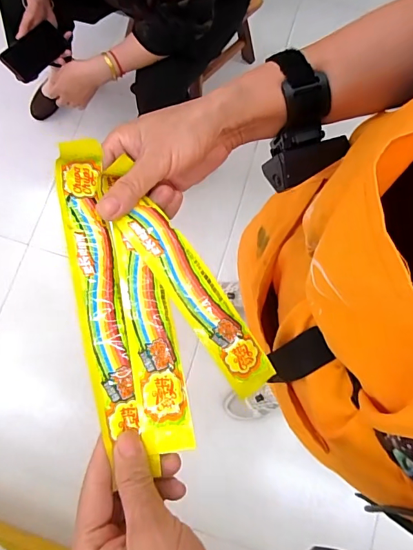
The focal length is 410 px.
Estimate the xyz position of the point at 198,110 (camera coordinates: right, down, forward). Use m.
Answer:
(-0.008, -0.121, 0.289)

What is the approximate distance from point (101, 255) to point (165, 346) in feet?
0.257

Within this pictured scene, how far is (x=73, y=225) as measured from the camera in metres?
0.281

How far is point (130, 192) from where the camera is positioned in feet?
0.941

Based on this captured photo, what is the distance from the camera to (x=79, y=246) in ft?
0.920

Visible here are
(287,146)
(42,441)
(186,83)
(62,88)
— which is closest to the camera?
(287,146)

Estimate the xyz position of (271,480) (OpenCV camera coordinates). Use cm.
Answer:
(18.7, 61.5, 131.0)

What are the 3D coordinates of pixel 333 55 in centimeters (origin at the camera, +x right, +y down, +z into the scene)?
(9.5, -17.0, 30.9)

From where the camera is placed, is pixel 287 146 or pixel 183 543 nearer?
pixel 183 543

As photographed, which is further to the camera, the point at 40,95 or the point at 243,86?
the point at 40,95

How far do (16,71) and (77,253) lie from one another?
0.749 meters

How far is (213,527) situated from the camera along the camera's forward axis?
3.946 feet

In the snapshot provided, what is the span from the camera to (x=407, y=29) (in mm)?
301

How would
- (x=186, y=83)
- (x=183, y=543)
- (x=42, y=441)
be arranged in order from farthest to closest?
(x=42, y=441), (x=186, y=83), (x=183, y=543)

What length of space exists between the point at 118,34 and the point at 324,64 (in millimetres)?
1082

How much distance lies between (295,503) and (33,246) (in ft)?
3.648

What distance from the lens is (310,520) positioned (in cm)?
127.3

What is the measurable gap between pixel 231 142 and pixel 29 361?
3.811 feet

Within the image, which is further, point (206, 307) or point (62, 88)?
point (62, 88)

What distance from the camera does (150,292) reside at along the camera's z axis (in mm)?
287

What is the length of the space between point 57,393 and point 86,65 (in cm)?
94.8

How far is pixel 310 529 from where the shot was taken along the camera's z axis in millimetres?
1264

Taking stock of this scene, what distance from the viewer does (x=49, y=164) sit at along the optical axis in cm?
133.6
